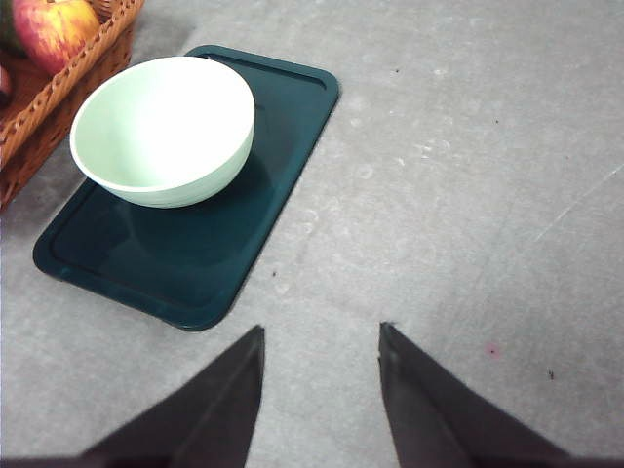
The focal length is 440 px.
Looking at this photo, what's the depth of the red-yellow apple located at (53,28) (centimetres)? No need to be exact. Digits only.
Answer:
37
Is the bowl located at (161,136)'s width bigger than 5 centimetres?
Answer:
yep
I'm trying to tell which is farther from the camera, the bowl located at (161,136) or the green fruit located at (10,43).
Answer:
green fruit
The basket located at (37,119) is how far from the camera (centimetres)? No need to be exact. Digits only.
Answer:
33
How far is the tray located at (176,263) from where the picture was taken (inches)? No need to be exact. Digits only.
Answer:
13
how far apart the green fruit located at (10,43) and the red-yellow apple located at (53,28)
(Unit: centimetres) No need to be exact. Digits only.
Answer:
8
